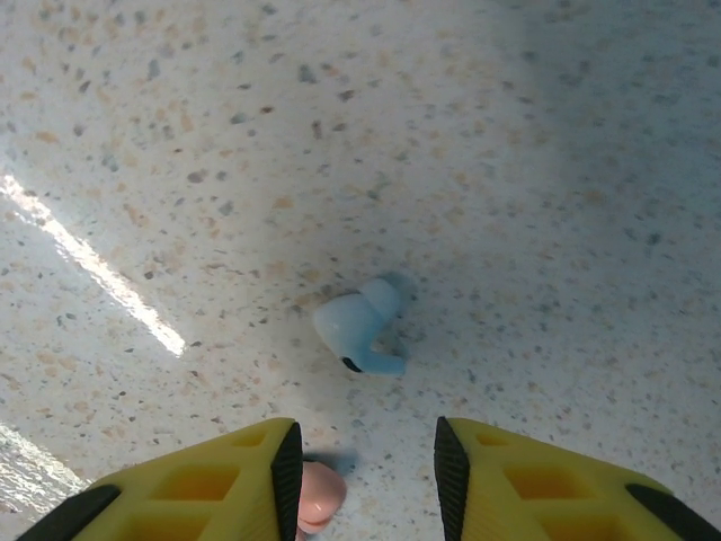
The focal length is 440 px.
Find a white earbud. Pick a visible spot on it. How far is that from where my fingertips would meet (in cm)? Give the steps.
Where the fingertips would meet: at (368, 439), depth ≈ 9.3 cm
White earbud: at (358, 334), depth ≈ 11.7 cm
Forward = object depth − fingertip depth = 11.7 − 9.3 = 2.4 cm
Right of the fingertips ≈ -0.2 cm
Down from the fingertips ≈ -1.9 cm
Straight-line distance = √(forward² + right² + down²) = √(2.4² + (-0.2)² + (-1.9)²) = 3.1 cm
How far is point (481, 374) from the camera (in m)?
0.137
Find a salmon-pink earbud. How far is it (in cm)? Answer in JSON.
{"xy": [319, 496], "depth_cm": 13.1}
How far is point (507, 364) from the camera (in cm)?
13.7
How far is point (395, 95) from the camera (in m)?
0.104
